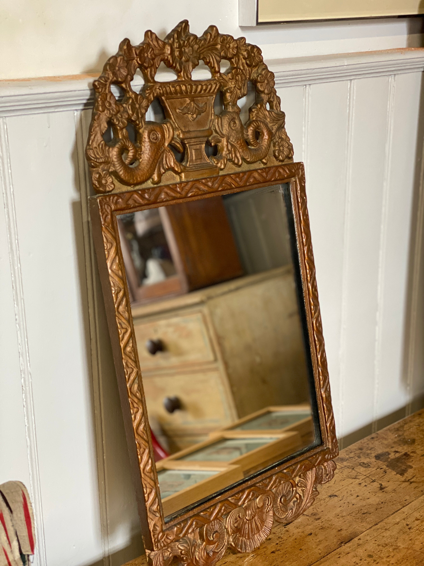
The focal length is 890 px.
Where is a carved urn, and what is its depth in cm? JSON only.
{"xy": [191, 121], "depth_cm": 115.3}
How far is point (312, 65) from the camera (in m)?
1.29
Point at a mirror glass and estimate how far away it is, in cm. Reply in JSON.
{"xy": [219, 339], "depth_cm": 136.4}
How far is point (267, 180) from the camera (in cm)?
122.6
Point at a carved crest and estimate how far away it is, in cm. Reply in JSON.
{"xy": [184, 111], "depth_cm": 114.5}
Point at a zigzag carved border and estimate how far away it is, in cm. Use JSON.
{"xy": [266, 488], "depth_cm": 122.1}
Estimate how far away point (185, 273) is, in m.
1.30
